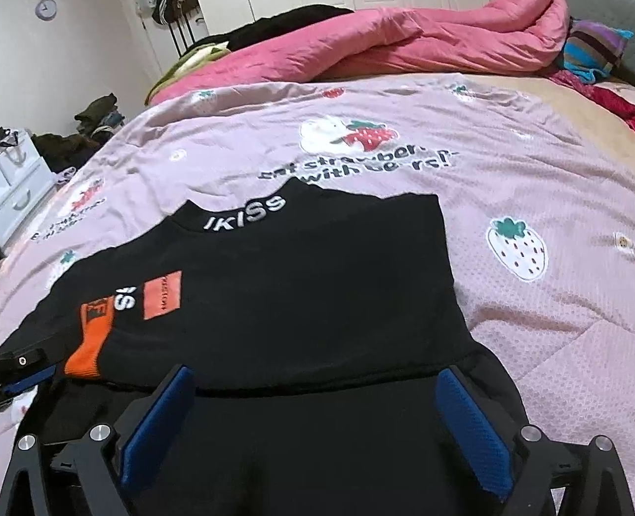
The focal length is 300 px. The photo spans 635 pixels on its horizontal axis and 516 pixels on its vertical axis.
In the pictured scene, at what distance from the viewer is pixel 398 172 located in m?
0.33

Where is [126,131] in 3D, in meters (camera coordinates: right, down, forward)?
(-0.489, -0.341, 0.620)

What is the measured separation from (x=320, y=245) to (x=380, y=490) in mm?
189

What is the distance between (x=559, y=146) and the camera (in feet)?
1.08

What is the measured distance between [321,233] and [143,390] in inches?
7.68

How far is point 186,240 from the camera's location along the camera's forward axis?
30.4cm

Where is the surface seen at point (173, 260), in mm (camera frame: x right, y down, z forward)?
(-147, 1, 285)

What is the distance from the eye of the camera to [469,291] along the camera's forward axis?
0.20 meters

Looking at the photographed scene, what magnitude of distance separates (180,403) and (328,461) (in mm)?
89

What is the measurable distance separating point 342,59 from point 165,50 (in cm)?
293.0

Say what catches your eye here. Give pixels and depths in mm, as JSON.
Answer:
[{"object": "pink strawberry-print bedspread", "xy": [565, 237], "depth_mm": 218}, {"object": "black sweatshirt", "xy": [298, 306], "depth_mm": 214}, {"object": "rumpled pink quilt", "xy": [417, 35], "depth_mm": 730}]

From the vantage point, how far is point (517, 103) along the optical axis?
45.6cm

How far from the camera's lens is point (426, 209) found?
0.841 feet

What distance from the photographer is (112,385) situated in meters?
0.19

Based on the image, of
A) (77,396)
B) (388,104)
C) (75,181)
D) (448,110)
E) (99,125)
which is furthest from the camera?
(99,125)

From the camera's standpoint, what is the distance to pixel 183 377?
0.327 ft

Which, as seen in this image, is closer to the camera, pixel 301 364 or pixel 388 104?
pixel 301 364

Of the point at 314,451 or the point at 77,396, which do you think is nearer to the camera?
the point at 314,451
